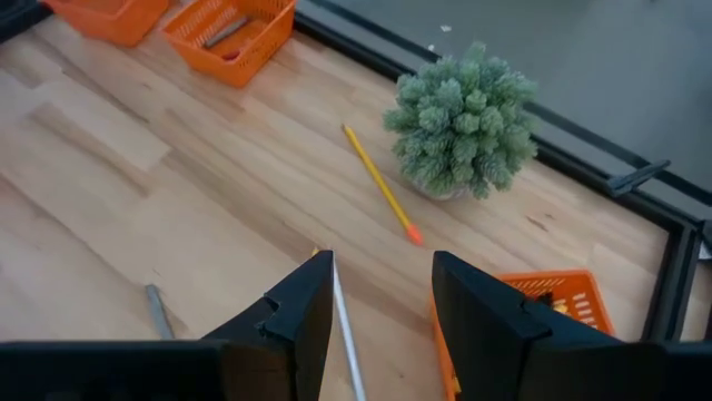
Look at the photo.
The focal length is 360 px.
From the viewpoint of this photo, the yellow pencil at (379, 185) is 41.9 centimetres away.
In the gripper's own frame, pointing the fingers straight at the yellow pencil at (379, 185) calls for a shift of 2.0 centimetres right and 7.3 centimetres down.
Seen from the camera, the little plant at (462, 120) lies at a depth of 30.8 centimetres.
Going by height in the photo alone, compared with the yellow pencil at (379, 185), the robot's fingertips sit lower.
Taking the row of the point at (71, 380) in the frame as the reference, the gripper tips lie above it.
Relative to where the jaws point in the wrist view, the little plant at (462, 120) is 1.2 centimetres up.
